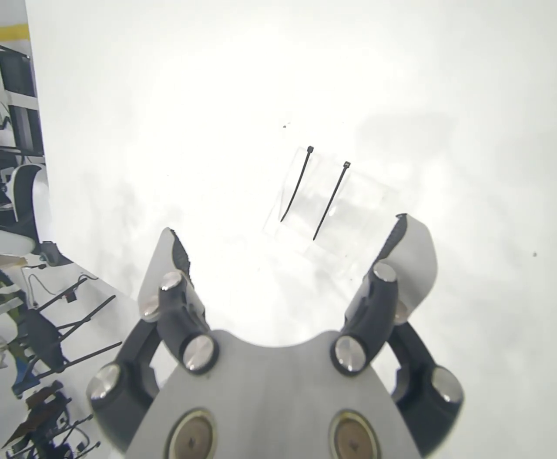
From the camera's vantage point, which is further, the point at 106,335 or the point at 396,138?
the point at 106,335

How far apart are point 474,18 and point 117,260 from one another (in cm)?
57.5

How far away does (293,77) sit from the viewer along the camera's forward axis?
0.648 ft

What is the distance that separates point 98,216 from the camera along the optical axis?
1.225 feet

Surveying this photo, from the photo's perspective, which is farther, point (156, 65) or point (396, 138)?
point (156, 65)

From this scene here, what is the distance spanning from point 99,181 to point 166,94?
22.6 cm

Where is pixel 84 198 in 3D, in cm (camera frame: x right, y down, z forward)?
(-40.3, -3.3, 37.8)

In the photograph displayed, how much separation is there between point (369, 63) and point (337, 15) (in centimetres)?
5.2

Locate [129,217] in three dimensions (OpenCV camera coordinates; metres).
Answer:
(-0.285, 0.004, 0.343)

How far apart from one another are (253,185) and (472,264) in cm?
23.4

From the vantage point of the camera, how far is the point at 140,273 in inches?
14.20

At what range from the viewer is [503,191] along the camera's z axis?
0.156m

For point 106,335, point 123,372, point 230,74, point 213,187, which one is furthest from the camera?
point 106,335

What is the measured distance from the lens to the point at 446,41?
14.7 centimetres

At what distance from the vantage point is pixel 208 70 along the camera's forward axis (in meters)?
0.231

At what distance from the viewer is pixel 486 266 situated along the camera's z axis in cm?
16.8

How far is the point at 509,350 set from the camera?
169 mm

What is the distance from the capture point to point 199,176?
0.894 feet

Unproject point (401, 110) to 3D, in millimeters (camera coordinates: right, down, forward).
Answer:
(96, -91, 167)

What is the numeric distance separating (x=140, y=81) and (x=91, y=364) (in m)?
2.940

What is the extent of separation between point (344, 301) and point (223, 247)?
0.178 metres

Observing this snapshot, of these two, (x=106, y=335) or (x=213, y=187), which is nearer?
(x=213, y=187)

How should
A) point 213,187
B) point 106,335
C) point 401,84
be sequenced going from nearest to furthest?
1. point 401,84
2. point 213,187
3. point 106,335
